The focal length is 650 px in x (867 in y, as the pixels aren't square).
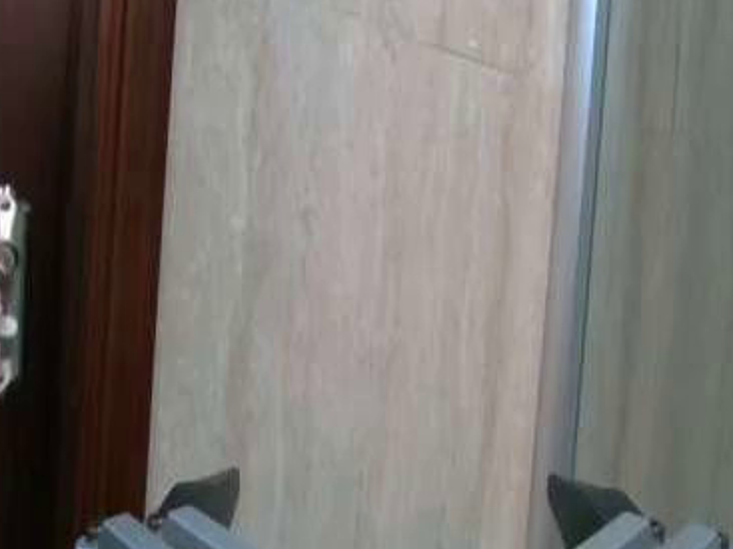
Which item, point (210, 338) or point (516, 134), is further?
point (516, 134)

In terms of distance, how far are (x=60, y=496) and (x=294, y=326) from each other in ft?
0.791

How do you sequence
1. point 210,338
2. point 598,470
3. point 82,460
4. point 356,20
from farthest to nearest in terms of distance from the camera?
point 598,470 > point 356,20 > point 210,338 > point 82,460

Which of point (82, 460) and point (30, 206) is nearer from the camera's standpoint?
point (82, 460)

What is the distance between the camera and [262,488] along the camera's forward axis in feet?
2.142

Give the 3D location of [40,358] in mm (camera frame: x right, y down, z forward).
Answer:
(-318, 62, 630)

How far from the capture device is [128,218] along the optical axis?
0.558 metres

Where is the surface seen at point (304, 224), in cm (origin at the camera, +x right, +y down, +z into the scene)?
(-6.4, -3.8, 66.3)

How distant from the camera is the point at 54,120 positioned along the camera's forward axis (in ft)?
2.057

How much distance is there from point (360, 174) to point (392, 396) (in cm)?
18.8

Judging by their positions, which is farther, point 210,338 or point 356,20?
point 356,20

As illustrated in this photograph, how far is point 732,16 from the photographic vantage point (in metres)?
0.692

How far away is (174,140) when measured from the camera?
59.4cm

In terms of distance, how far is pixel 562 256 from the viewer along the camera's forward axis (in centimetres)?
82.1

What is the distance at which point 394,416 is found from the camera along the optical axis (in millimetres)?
728

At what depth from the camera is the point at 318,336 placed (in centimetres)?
67.7

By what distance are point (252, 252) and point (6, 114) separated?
9.83 inches

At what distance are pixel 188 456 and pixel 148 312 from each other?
0.116 m

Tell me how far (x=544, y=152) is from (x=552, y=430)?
0.262m

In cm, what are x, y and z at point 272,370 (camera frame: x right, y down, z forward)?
(-9.5, 7.2, 65.2)

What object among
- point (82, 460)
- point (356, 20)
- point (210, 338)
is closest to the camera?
point (82, 460)

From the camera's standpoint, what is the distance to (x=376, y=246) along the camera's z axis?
2.321 ft

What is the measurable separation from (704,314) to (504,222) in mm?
232
